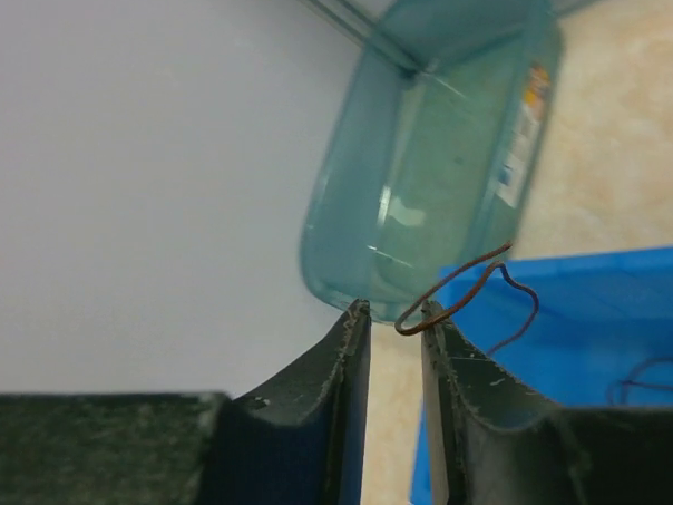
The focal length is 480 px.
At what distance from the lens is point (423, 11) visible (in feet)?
1.770

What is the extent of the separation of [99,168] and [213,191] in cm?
9.9

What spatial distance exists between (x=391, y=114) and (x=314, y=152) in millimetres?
114

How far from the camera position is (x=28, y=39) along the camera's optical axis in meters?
0.416

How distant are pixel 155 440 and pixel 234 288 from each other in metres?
0.469

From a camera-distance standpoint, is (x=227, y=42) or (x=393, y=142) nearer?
(x=227, y=42)

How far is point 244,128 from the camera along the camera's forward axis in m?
0.518

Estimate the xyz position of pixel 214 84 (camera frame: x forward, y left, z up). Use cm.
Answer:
(50.3, 12.1, 17.0)

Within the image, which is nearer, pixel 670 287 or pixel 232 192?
pixel 670 287

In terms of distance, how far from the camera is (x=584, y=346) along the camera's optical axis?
0.336 meters

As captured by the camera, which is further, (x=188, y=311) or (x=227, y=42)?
(x=227, y=42)

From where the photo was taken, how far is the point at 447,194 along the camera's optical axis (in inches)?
19.82

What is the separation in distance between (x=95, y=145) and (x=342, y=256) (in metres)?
0.256

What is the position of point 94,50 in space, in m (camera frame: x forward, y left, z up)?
(0.442, 0.208, 0.175)

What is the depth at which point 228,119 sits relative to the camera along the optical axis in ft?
1.670

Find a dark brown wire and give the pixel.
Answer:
(464, 302)

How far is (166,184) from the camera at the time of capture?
46.7 centimetres

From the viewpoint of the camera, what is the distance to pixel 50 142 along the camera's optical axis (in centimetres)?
41.7
